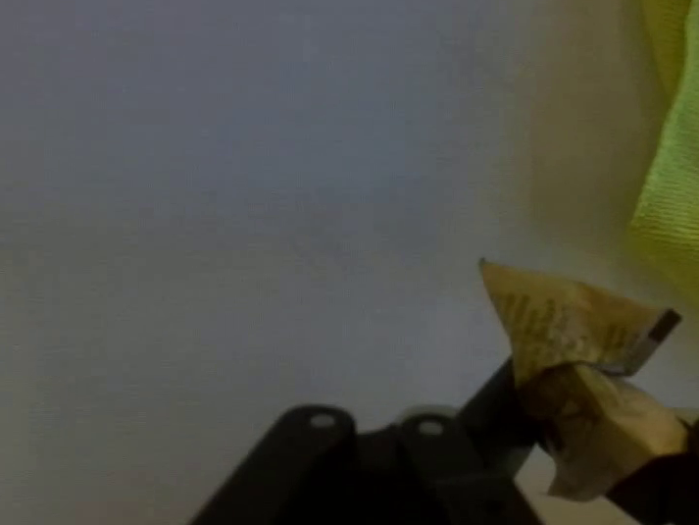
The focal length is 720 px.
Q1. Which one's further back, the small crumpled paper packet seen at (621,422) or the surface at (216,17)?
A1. The surface at (216,17).

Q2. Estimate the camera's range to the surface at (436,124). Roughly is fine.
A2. 10 in.

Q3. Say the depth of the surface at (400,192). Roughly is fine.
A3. 10 in.

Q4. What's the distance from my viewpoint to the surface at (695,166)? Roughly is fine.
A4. 9 in.

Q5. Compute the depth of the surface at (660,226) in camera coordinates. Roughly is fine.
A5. 9 in.

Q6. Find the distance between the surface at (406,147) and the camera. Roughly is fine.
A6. 10 in.

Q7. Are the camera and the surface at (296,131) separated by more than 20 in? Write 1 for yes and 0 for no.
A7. 0

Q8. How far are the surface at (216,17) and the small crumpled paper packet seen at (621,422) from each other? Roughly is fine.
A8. 8 in.

